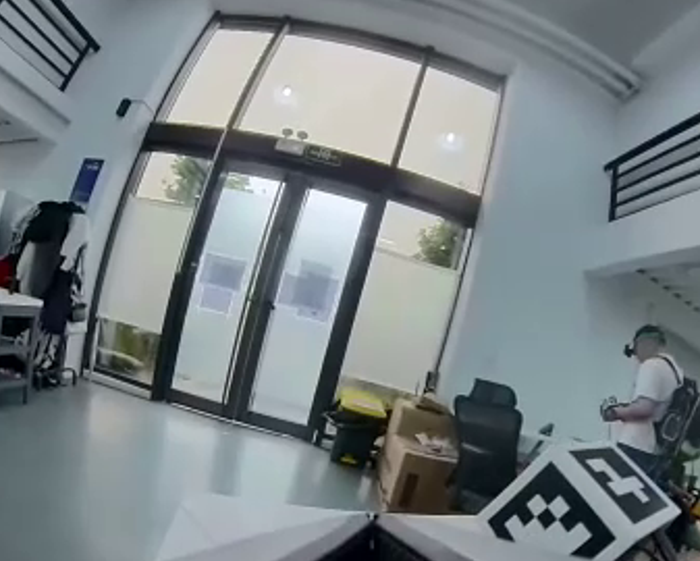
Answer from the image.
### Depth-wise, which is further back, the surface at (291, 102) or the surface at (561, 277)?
surface at (291, 102)

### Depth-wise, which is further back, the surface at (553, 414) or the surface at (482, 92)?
surface at (482, 92)

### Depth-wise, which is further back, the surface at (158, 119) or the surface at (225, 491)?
surface at (158, 119)

